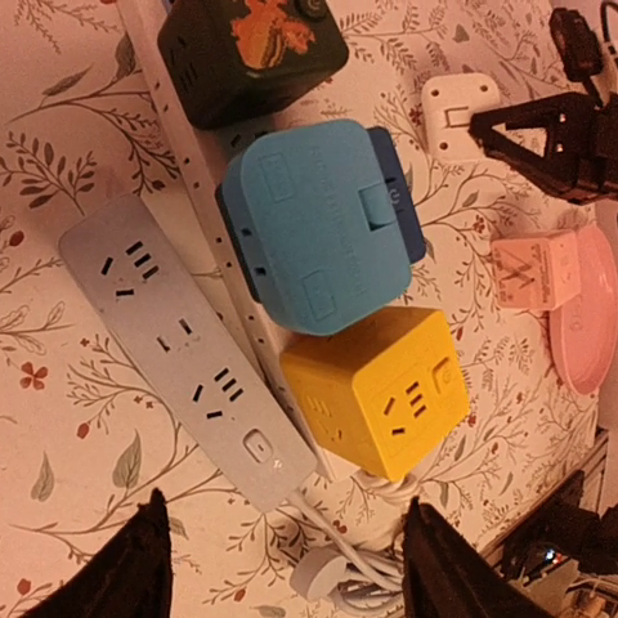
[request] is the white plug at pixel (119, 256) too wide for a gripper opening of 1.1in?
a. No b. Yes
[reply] b
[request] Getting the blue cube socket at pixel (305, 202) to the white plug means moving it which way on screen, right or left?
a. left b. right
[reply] a
